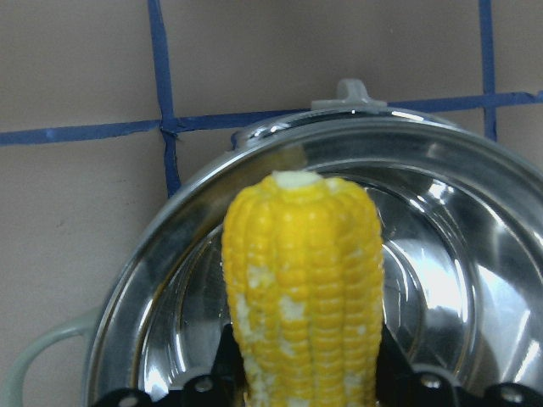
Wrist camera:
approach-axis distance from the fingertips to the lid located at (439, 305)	0.100 meters
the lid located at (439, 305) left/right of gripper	Right
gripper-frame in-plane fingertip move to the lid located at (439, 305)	0.097 meters to the right / 0.021 meters down
